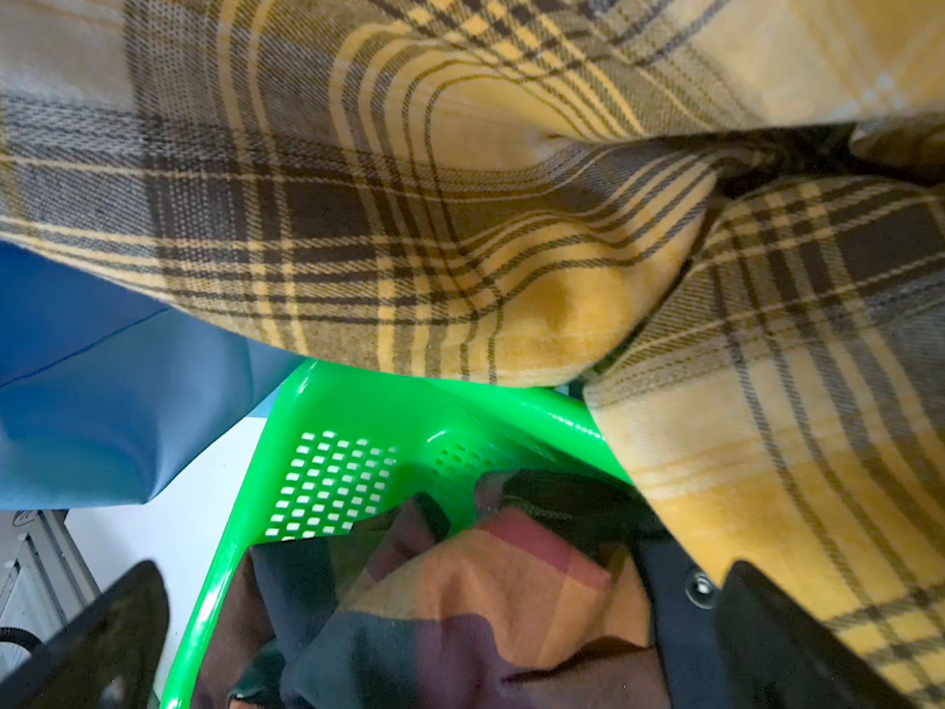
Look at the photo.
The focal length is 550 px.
### Figure out whether the soft yellow plaid shirt at (497, 85) lies left or right of the hand.
Right

### Need depth of the soft yellow plaid shirt at (497, 85) from the camera. A rough figure will do. Don't use digits.
Seventeen centimetres

